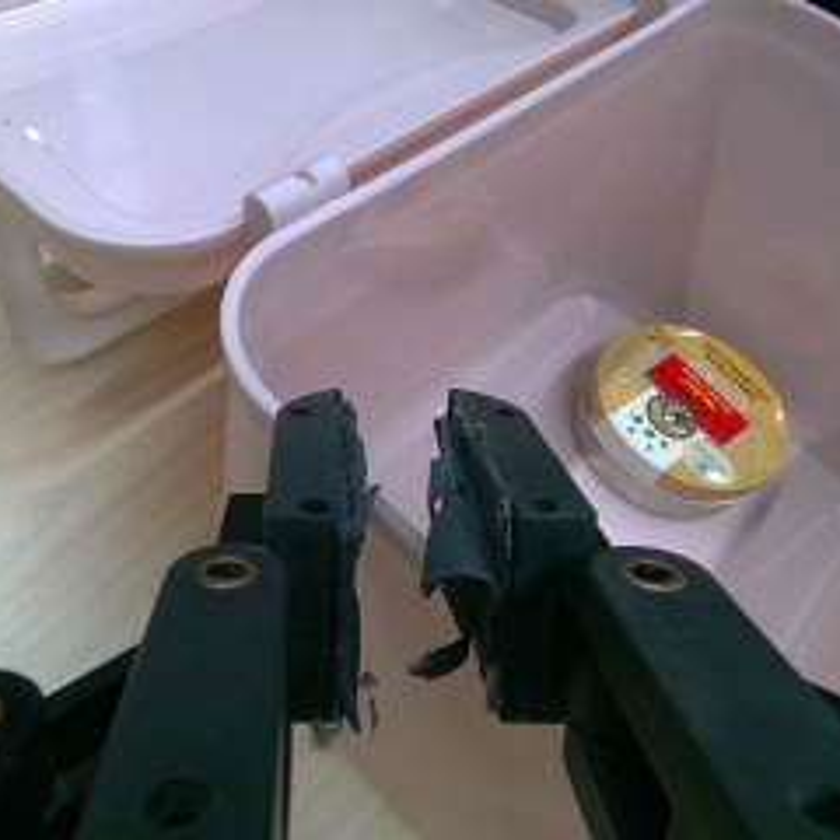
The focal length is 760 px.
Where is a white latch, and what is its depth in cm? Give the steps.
Pixel: (320, 183)
Edge pixels: (245, 222), (345, 171)
Apparent size = sqrt((345 - 245)^2 + (222 - 171)^2) = 112 px
True size: about 2.2 cm
Depth = focal length * true size / apparent size = 760 * 2.2 / 112 = 14.9 cm
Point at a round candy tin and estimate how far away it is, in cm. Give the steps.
Pixel: (680, 418)
Edge pixels: (606, 349), (749, 492)
Apparent size = sqrt((749 - 606)^2 + (492 - 349)^2) = 202 px
True size: about 6.7 cm
Depth = focal length * true size / apparent size = 760 * 6.7 / 202 = 25.2 cm
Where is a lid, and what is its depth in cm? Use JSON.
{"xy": [117, 110], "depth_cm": 20.4}
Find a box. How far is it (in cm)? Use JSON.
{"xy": [747, 183], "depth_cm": 25.2}
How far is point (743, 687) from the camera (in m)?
0.057
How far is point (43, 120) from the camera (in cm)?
19.8
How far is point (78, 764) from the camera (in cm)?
6.5
